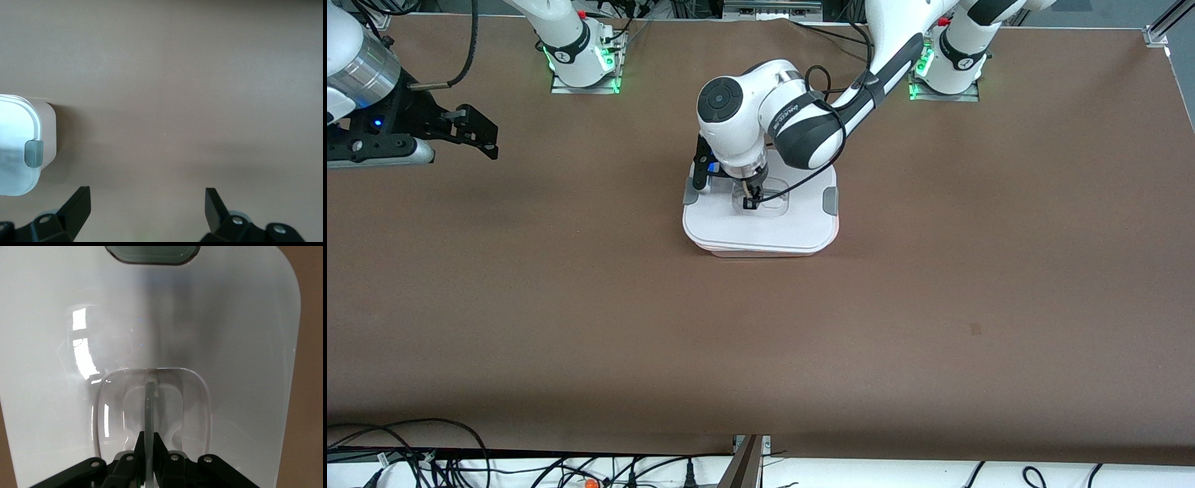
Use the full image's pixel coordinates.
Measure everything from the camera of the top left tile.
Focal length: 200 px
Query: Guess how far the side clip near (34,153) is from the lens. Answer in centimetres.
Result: 44.7 cm.
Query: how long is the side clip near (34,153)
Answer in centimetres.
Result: 6.7 cm.
